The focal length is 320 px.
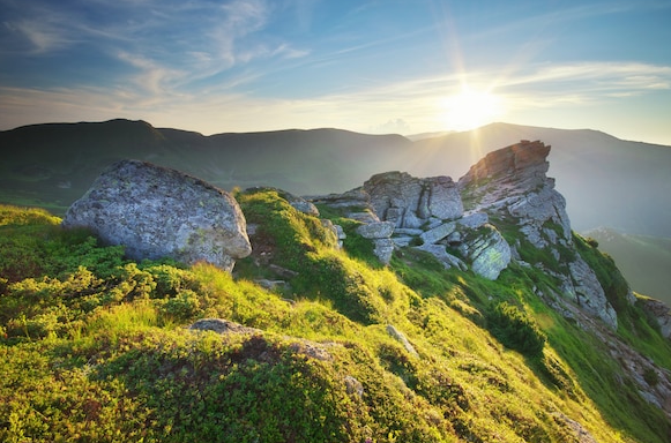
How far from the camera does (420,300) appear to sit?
775 inches

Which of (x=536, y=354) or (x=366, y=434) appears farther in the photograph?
(x=536, y=354)

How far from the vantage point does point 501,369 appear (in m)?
14.7

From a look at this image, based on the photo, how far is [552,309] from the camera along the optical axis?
121 feet

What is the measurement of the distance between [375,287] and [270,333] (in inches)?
381

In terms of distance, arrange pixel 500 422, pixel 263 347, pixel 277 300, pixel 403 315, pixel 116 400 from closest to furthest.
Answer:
pixel 116 400, pixel 263 347, pixel 500 422, pixel 277 300, pixel 403 315

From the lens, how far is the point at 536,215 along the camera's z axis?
6745 cm

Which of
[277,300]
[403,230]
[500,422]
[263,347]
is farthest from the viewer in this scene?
[403,230]

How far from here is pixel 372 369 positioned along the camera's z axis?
7948mm

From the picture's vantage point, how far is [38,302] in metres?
8.03

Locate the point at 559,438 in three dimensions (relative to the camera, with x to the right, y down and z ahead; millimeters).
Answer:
(7233, 7034, 10515)

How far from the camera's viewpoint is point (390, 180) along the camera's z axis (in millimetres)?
48993

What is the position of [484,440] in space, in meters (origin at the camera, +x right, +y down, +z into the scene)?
(3.53, 5.20, 7.71)

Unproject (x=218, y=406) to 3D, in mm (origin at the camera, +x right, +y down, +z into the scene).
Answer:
(-2160, 3422, 5907)

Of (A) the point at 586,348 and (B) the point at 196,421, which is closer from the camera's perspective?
(B) the point at 196,421

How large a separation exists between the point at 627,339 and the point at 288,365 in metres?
63.2

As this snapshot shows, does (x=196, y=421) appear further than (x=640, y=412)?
No

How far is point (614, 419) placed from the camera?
2108 cm

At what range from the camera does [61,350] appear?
6.64 metres

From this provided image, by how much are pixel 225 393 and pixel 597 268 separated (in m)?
84.0

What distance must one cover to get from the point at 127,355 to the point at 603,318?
213 ft

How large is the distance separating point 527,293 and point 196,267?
3566 centimetres

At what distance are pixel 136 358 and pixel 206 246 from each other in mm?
6549
